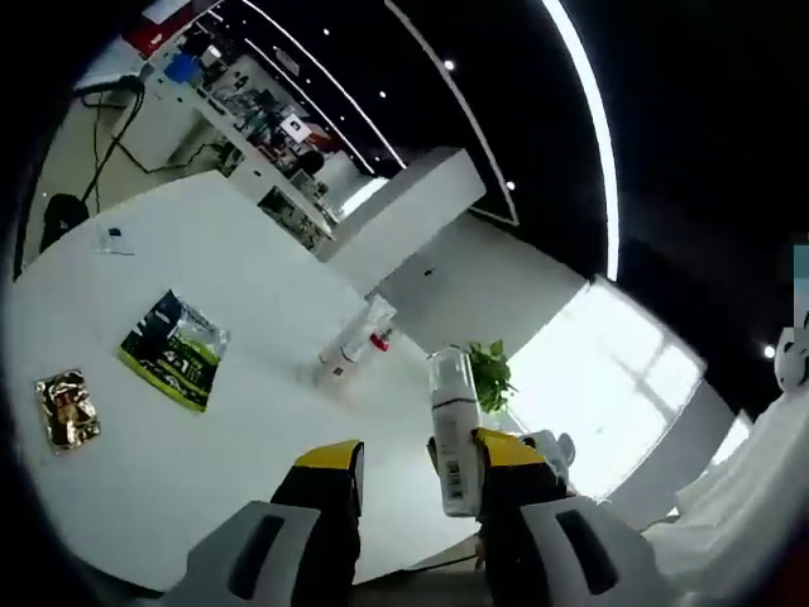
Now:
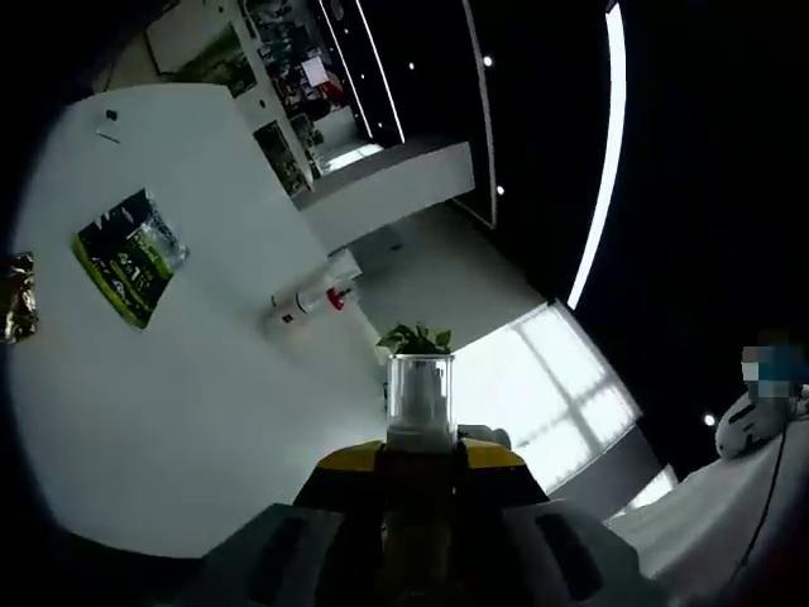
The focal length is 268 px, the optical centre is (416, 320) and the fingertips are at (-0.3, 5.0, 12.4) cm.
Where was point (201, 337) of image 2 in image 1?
[259, 406]
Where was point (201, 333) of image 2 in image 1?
[259, 403]
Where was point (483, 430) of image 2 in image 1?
[546, 436]
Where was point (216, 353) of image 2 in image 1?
[277, 418]
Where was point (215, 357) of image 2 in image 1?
[276, 421]
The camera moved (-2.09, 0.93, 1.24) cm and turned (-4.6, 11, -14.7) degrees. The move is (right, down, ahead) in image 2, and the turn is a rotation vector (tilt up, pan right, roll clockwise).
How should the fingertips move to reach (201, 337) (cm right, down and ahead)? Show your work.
In image 1: (259, 406)
Lens distortion: too large to triangulate
Depth ≈ 22.5 cm
Right of the camera ≈ -23.8 cm
Down from the camera ≈ 1.8 cm
Offset = (right, down, depth) - fingertips = (-23.8, 1.8, 22.5) - (-0.3, 5.0, 12.4) = (-23.5, -3.2, 10.1) cm
Between the fingers? no
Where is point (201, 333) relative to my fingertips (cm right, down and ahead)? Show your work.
In image 1: (259, 403)
Lens distortion: too large to triangulate
Depth ≈ 22.8 cm
Right of the camera ≈ -24.1 cm
Down from the camera ≈ 1.4 cm
Offset = (right, down, depth) - fingertips = (-24.1, 1.4, 22.8) - (-0.3, 5.0, 12.4) = (-23.8, -3.6, 10.4) cm
Between the fingers? no
